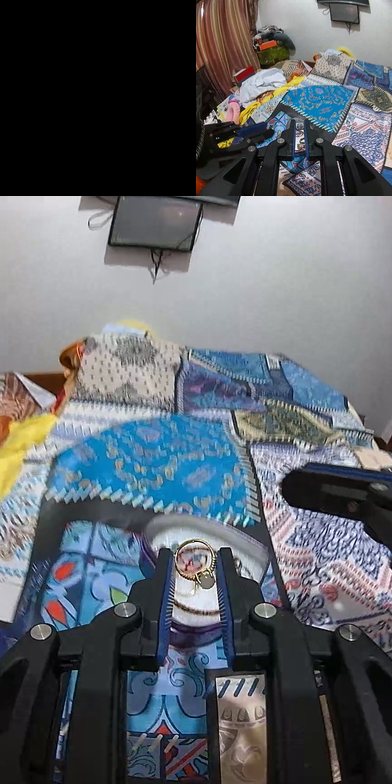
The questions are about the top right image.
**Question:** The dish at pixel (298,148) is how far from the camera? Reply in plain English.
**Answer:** Roughly 18.9 centimetres.

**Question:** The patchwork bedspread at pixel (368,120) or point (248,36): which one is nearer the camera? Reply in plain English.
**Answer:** Closer: the patchwork bedspread at pixel (368,120)

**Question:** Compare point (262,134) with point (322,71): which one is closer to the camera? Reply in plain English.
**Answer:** Pretty sure it's point (262,134).

